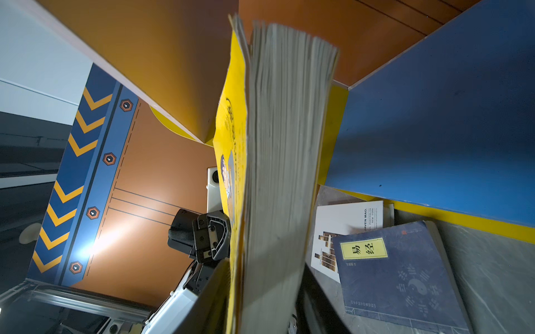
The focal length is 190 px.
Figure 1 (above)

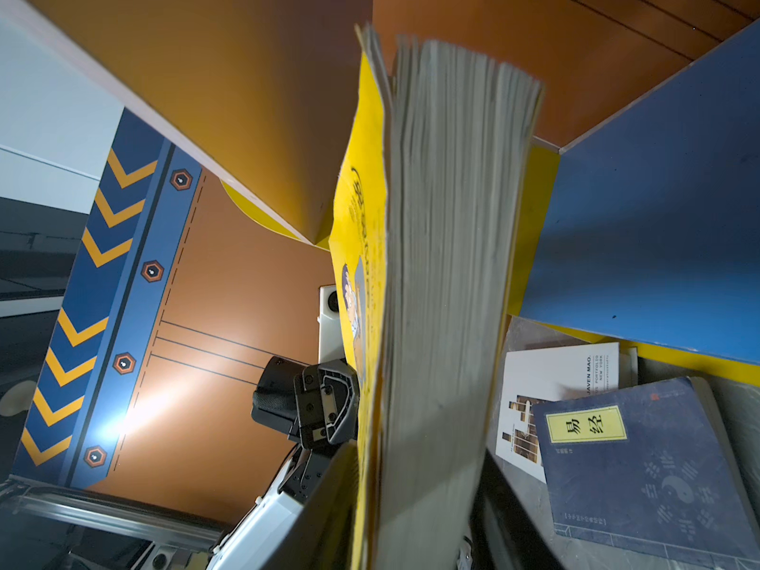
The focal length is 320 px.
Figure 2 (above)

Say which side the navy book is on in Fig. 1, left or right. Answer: Right.
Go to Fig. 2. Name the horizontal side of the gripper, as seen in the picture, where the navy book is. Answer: Right.
